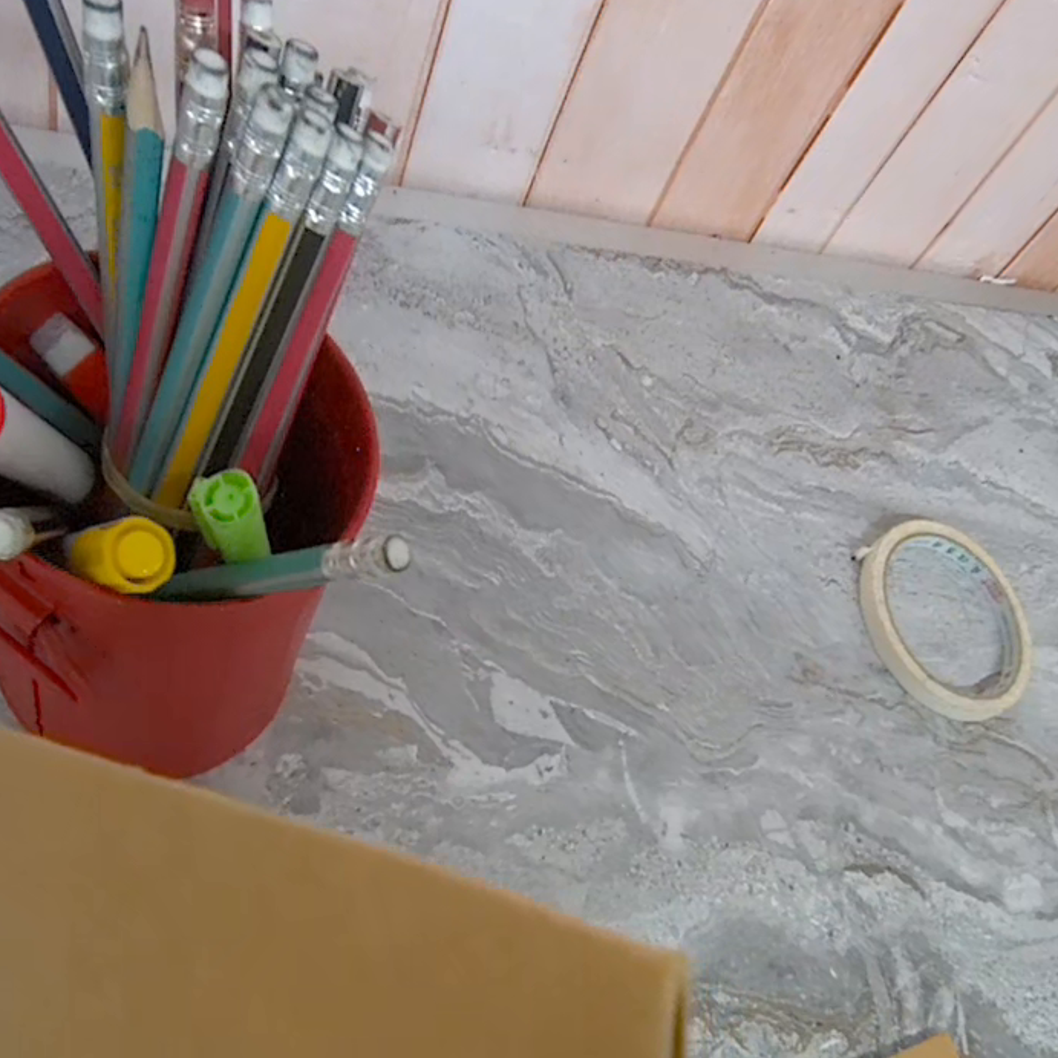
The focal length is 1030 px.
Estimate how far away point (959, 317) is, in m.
0.569
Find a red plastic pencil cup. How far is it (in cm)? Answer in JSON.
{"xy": [140, 680], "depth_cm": 24.7}
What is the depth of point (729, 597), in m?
0.430
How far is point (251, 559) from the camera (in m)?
0.222
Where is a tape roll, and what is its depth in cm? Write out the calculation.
Position in the image: (956, 698)
Opposite edges: (884, 533), (1009, 709)
Span in pixels = √((1009 − 884)² + (709 − 533)²) = 216 px
True span ≈ 9.4 cm
Distance = focal length × true span ÷ span in pixels = 1030 × 9.4 ÷ 216 = 44.8 cm
